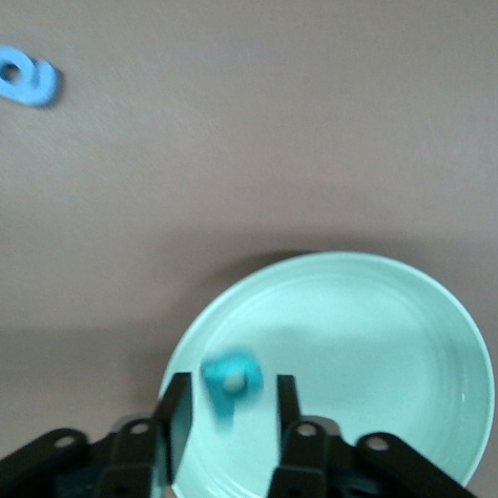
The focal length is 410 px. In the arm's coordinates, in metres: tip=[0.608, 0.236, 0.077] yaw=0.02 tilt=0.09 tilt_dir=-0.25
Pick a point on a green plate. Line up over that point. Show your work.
Green plate: at (384, 353)
Going straight down, the gripper lands at: (230, 337)
Error right in the image ≈ 0.094 m
Error up in the image ≈ -0.016 m
Image right, in the arm's axes = (cos(yaw), sin(yaw)) = (cos(0.02), sin(0.02)) = (1.000, 0.020)
Image up, in the arm's axes = (-sin(yaw), cos(yaw)) = (-0.020, 1.000)
Move = error right · image right + error up · image up = 0.094 · (1.000, 0.020) + (-0.016) · (-0.020, 1.000) = (0.094, -0.014) m
Target = tip + move = (0.608, 0.236) + (0.094, -0.014) = (0.702, 0.222) m
Length of the move = √(0.094² + (-0.014)²) = 0.095 m
Lined up to begin with (within 0.02 m)? 0.095 ≥ 0.02, so no
